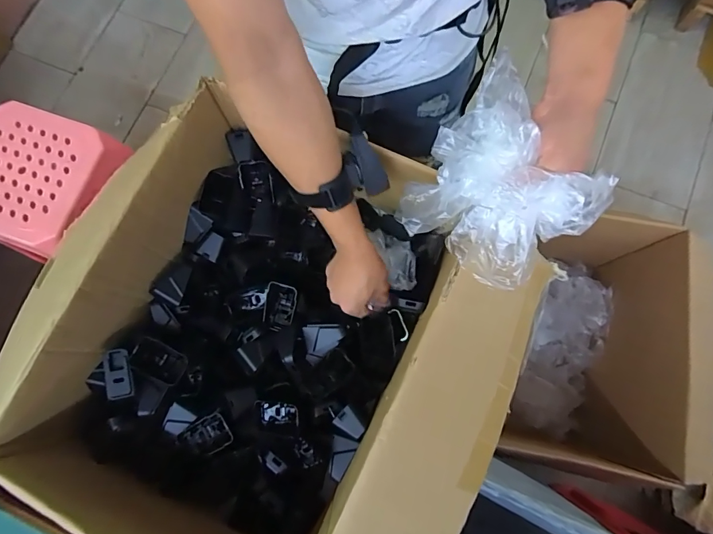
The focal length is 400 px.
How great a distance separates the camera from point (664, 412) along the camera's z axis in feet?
2.68

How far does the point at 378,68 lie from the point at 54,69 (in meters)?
1.52

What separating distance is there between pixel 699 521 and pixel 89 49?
223.4cm

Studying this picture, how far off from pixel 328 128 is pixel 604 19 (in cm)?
25.5

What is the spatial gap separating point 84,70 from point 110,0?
0.995 ft

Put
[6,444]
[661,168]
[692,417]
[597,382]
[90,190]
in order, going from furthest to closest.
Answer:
1. [661,168]
2. [597,382]
3. [90,190]
4. [692,417]
5. [6,444]

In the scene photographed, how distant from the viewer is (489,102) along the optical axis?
1.325 ft

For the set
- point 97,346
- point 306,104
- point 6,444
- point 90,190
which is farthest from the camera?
point 90,190

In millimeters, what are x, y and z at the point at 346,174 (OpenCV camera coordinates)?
(-11, -99, 441)

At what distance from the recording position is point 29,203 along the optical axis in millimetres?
828

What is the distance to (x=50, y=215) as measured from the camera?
0.82 m

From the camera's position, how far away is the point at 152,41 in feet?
4.72

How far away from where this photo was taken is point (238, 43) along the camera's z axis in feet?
1.00

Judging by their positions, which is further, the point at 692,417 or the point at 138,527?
the point at 692,417

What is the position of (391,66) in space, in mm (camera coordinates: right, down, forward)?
(40, -232, 477)

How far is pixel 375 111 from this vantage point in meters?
0.56

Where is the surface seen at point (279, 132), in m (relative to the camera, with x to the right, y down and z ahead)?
(-0.071, -0.122, 0.371)

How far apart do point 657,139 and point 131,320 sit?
5.451 feet

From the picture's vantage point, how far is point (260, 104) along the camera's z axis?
34.8 cm

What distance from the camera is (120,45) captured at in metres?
1.46

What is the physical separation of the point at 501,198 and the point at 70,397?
56.4 cm

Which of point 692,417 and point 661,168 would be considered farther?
point 661,168

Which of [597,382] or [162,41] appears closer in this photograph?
[597,382]
